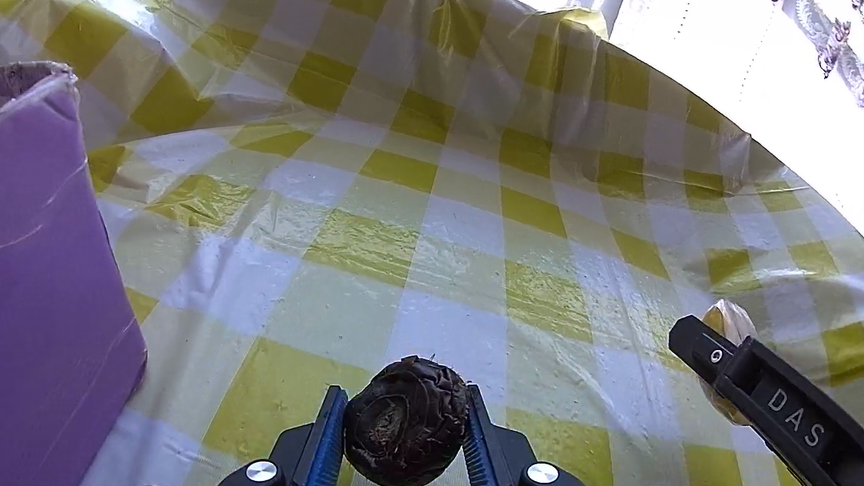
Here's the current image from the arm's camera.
For the small dark brown wrinkled fruit seen at (406, 422), the width is 0.040 meters.
For the yellow-and-white checked tablecloth seen at (404, 235) versus the pale fruit seen at (728, 322), the deeper object is the yellow-and-white checked tablecloth.
